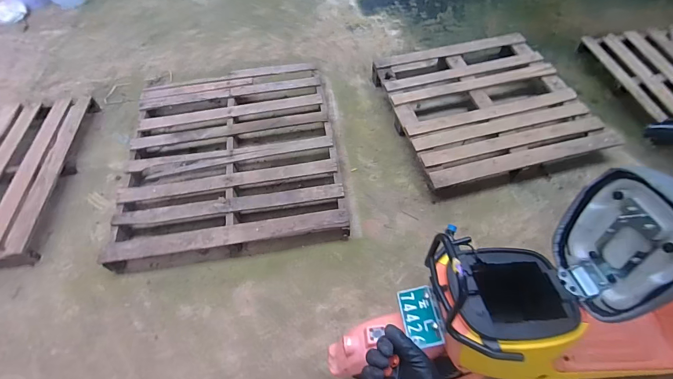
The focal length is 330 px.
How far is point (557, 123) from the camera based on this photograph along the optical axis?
5.259 feet

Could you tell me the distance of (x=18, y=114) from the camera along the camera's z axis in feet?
6.339

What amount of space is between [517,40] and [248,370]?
217.8cm

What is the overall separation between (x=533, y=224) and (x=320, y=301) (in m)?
0.998

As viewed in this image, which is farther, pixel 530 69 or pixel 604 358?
pixel 530 69

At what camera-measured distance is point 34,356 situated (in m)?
1.298

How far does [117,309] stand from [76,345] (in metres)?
0.180

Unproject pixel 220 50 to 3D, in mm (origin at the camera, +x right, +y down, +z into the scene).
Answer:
(-835, -996, 2398)

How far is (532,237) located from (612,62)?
1.080 meters

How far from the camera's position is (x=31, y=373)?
1.260 metres

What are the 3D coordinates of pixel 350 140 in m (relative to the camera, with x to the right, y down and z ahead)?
(0.083, -0.286, 1.930)

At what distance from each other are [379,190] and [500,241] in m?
0.609

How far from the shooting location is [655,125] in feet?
2.359

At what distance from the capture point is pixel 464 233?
1.559m

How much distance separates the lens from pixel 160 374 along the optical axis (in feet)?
4.128

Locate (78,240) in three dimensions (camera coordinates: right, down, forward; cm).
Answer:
(-121.4, 23.9, 157.1)

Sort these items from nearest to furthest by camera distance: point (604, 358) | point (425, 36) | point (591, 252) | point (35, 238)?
1. point (591, 252)
2. point (604, 358)
3. point (35, 238)
4. point (425, 36)

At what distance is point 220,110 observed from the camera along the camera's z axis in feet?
6.256

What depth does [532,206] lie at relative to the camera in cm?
155.8

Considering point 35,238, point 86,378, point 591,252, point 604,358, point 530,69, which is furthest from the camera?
point 530,69

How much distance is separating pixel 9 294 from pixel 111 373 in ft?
2.088

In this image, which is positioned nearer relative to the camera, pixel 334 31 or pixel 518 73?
pixel 518 73

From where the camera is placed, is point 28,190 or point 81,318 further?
point 28,190
